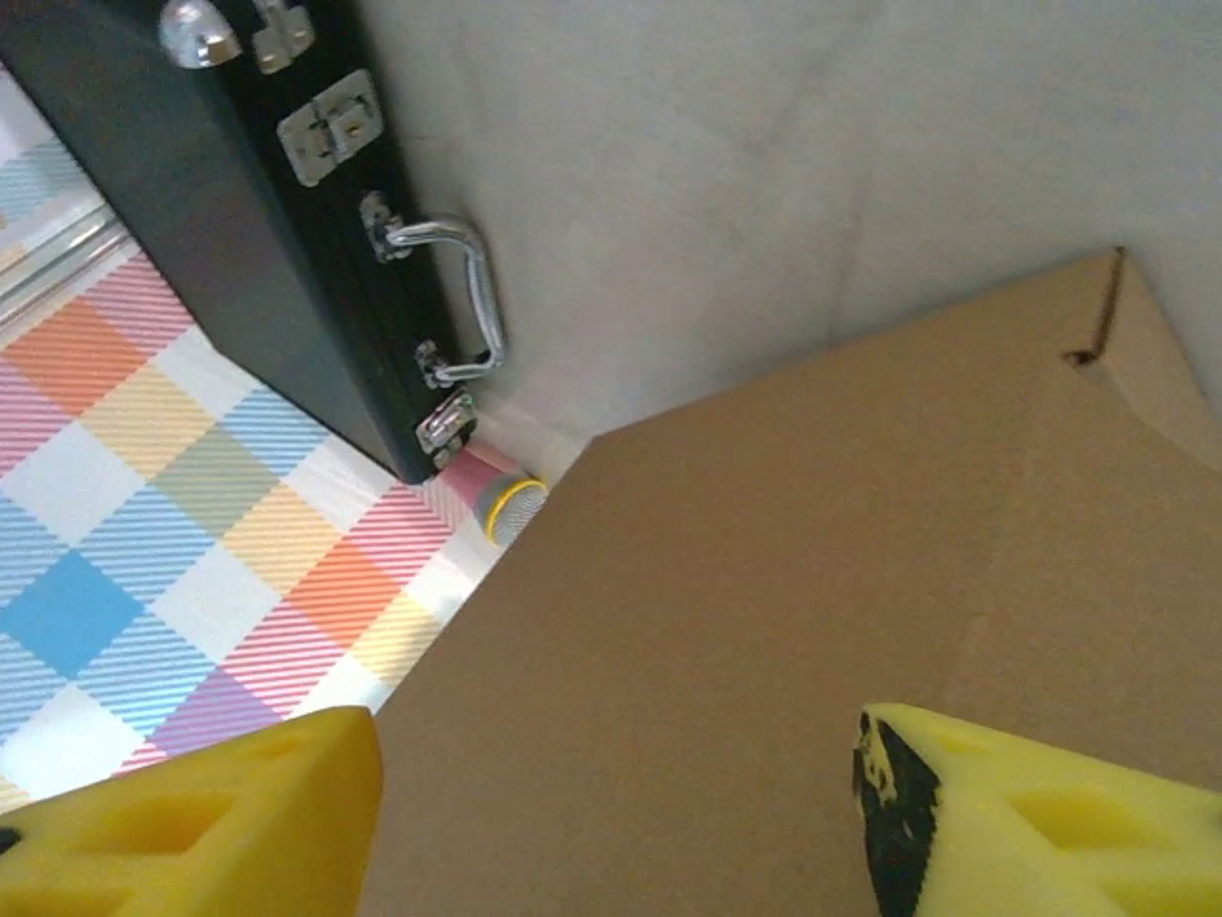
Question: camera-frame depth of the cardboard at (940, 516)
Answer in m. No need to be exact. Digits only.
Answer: 0.14

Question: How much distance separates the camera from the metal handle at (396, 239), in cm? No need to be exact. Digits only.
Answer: 31

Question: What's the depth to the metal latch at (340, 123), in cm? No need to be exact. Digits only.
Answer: 27

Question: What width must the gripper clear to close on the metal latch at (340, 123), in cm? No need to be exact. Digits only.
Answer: 2

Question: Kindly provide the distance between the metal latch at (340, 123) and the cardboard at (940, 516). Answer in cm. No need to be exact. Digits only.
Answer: 24

